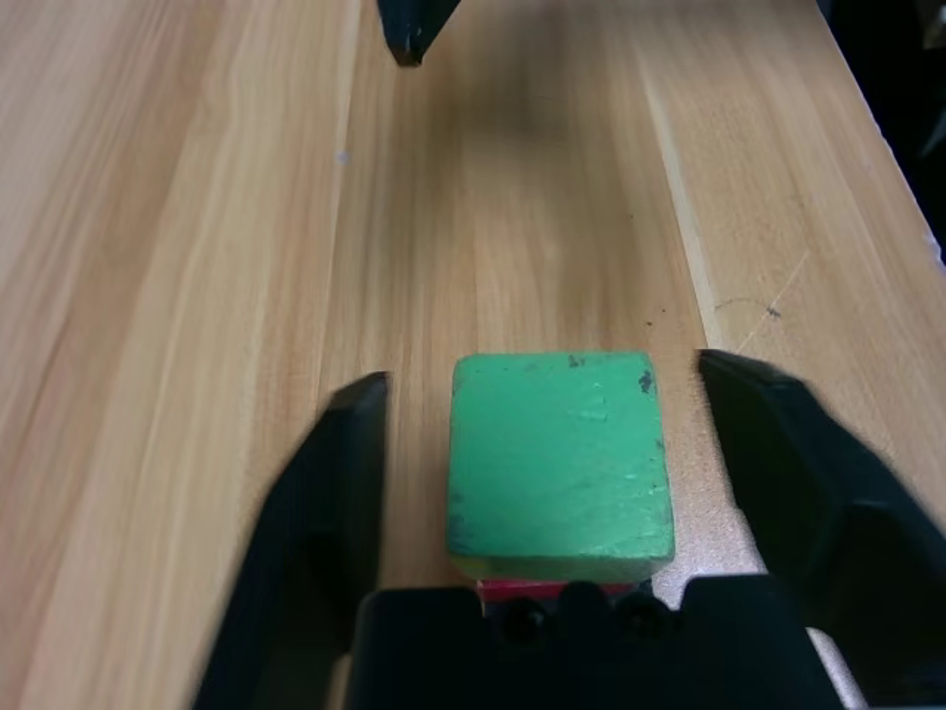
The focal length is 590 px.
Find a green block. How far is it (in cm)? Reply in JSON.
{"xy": [559, 456], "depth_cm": 11.6}
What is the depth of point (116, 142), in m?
0.255
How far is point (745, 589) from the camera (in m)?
0.060
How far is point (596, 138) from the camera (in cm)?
25.2
